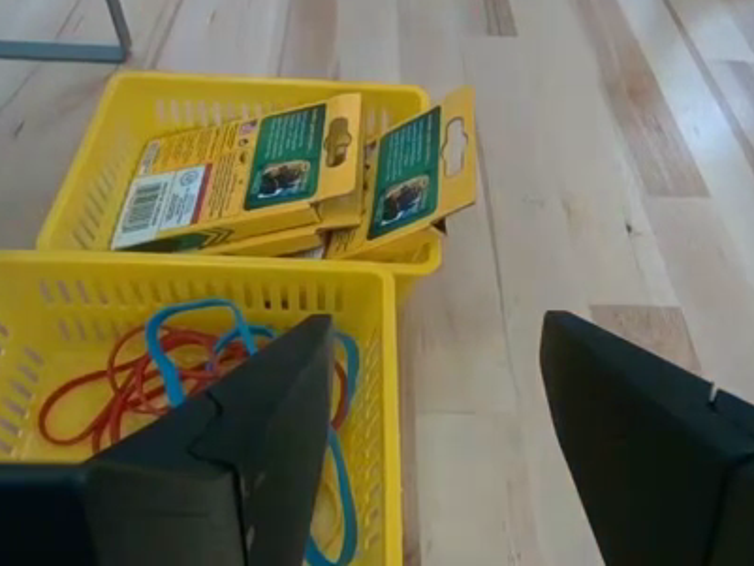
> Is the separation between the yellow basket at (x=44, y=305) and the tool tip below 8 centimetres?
no
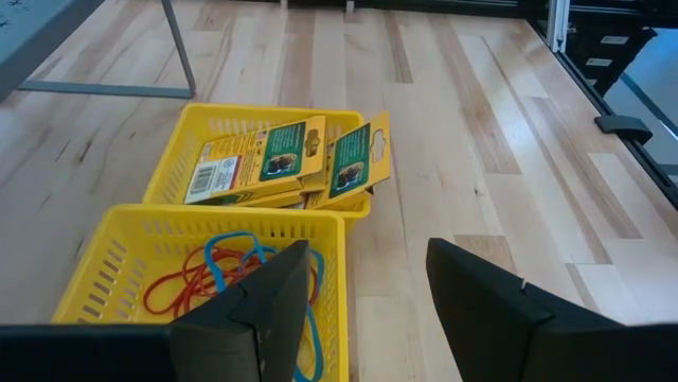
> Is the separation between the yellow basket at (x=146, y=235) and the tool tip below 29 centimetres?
yes
